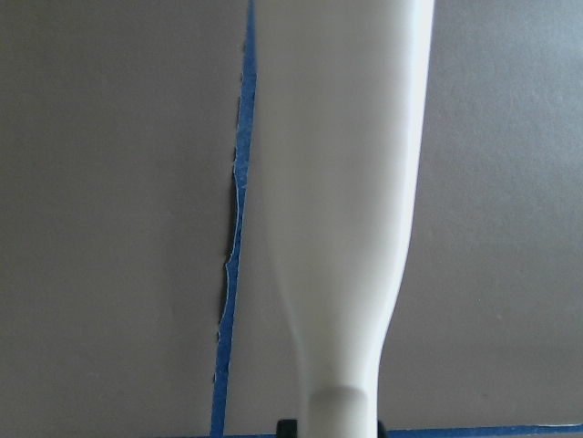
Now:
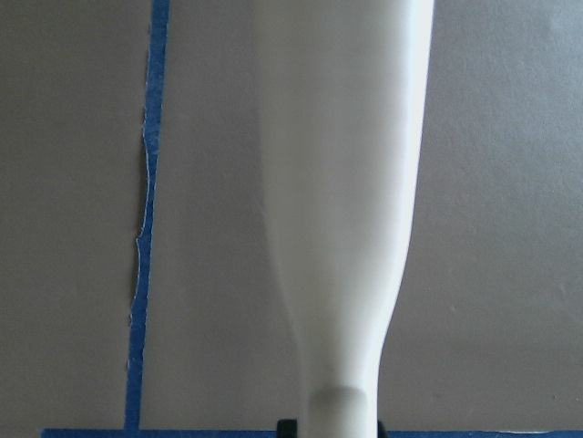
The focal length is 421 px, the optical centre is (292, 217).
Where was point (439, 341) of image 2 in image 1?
[487, 346]
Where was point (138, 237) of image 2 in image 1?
[227, 262]
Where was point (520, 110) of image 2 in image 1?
[559, 140]
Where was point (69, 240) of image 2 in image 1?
[166, 267]
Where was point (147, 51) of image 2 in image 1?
[239, 97]
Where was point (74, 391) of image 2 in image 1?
[166, 403]
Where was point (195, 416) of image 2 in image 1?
[273, 421]
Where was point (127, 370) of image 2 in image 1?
[214, 381]
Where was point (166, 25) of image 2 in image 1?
[256, 74]
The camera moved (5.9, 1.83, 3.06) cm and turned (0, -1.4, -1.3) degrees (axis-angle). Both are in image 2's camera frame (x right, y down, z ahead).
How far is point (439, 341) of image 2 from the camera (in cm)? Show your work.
In image 1: (487, 346)
Lens distortion: small
With the camera's turn undone = (487, 346) rotated by (0, 1.4, 1.3) degrees = (497, 352)
Disparity in x = 497 − 439 = 58 px
Pixels from centre = 497 − 292 = 205 px
Depth = (focal length × move right − pixels from centre × move ahead) / disparity = (421 × 5.9 − 205 × 3.06) / 58 = (2483.9 − 627.3) / 58 = 1856.6 / 58 = 32.0 cm
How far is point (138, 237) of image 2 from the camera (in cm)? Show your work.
In image 1: (227, 262)
Lens distortion: small
With the camera's turn undone = (227, 262) rotated by (0, 1.4, 1.3) degrees = (236, 260)
Disparity in x = 236 − 138 = 98 px
Pixels from centre = 236 − 292 = -56 px
Depth = (focal length × move right − pixels from centre × move ahead) / disparity = (421 × 5.9 − (-56) × 3.06) / 98 = (2483.9 − (-171.36)) / 98 = 2655.26 / 98 = 27.1 cm
